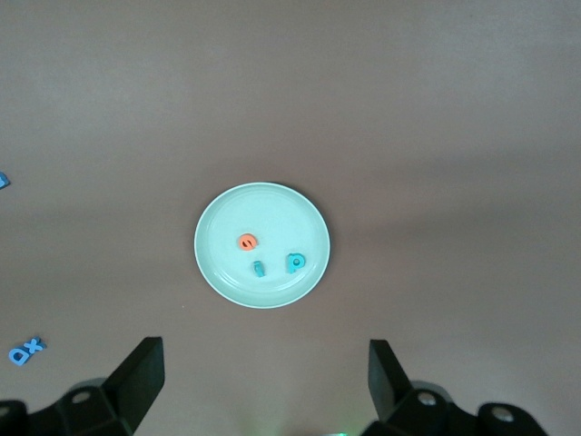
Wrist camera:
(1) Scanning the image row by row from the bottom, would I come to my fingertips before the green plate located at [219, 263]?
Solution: yes
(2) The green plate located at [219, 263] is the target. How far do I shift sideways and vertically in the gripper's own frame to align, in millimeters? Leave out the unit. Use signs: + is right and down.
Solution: -98, 52
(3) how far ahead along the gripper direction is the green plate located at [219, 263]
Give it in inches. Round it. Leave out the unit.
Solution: 15
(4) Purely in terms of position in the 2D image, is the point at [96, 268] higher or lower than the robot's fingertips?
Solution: higher
